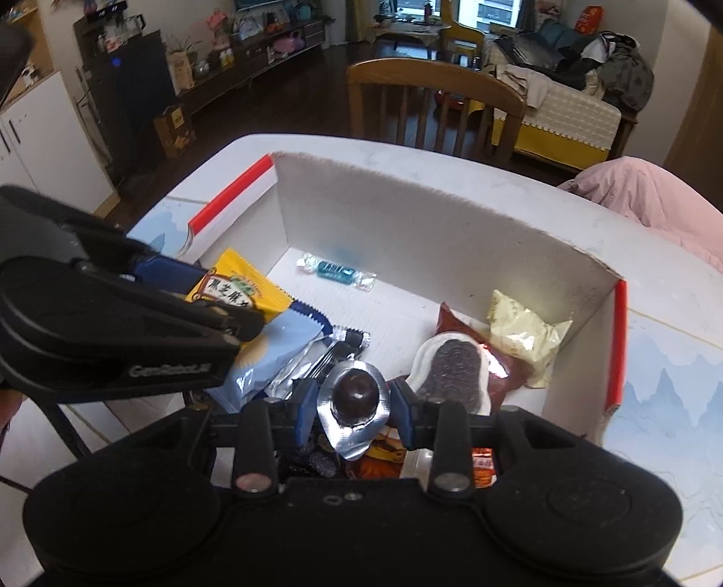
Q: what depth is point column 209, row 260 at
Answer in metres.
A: 0.227 m.
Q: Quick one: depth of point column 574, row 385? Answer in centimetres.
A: 18.8 cm.
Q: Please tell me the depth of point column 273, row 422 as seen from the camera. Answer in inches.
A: 3.7 in.
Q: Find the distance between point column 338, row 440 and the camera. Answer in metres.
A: 0.137 m.
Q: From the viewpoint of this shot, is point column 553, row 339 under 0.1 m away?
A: No.
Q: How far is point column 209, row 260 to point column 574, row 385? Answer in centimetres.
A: 27.1 cm.
